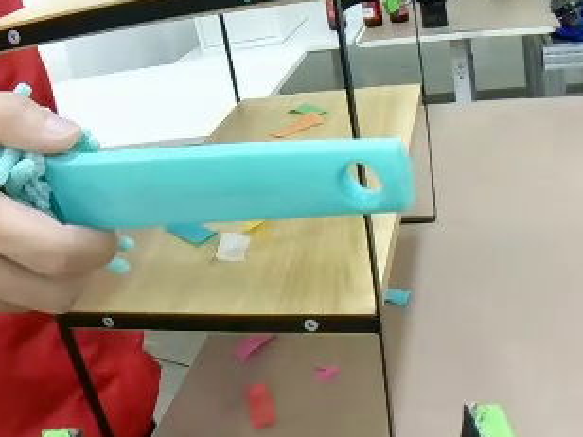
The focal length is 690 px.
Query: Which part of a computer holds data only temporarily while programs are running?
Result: RAM
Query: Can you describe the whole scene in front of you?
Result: A hand on the left is gripping a teal duster by its fluffy end, with the flat handle and its hanging hole pointing to the right. Behind it is a shelf unit with wooden boards and a thin black frame, with small colourful scraps scattered on its boards. Someone in red is on the left, and a plain tan surface fills the right side.
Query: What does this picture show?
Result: A hand holds a teal duster in front of a black-framed wooden shelf unit scattered with small colourful pieces.
Query: Point <120, 84> or point <267, 122>, which one's closer?
Result: Point <267, 122>
Query: Could you figure out which of the duster seen at <220, 180> and the shelf seen at <258, 275> is farther away?
Result: The shelf
Query: Is point <186, 318> nearer to the point the photo was taken from than point <443, 184>? True or false?
Result: True
